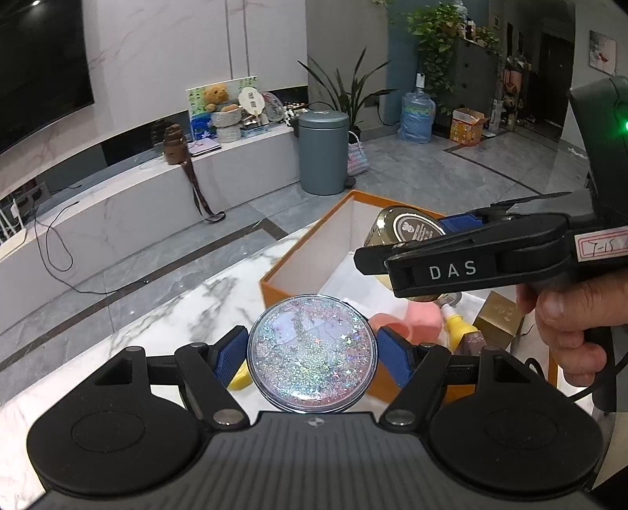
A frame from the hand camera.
### In this image, which is closer: point x=171, y=337 or point x=176, y=290?
point x=171, y=337

### How far away does point x=272, y=355 sit from the point where this was shot, in metres? Leave out the unit.
0.130

### What is the distance between the camera and point x=508, y=190, in metres? Leave out the unit.
1.542

